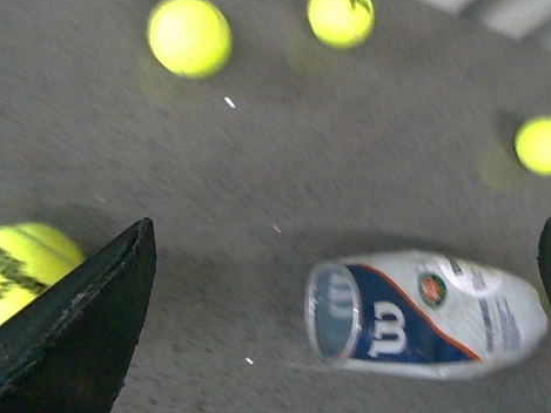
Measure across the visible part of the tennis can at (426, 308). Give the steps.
Actual size: about 9.5 cm
Edge pixels: (418, 378), (433, 252)
Size in the image = sqrt((433 - 418)^2 + (378 - 252)^2) = 127 px
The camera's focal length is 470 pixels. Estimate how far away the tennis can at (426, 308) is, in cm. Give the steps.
Distance = focal length * actual size / size in the image = 470 * 9.5 / 127 = 35.2 cm
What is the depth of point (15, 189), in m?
0.322
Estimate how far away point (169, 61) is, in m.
0.383
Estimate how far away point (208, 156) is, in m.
0.401
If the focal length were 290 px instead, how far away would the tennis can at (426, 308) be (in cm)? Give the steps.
Distance = focal length * actual size / size in the image = 290 * 9.5 / 127 = 21.7 cm
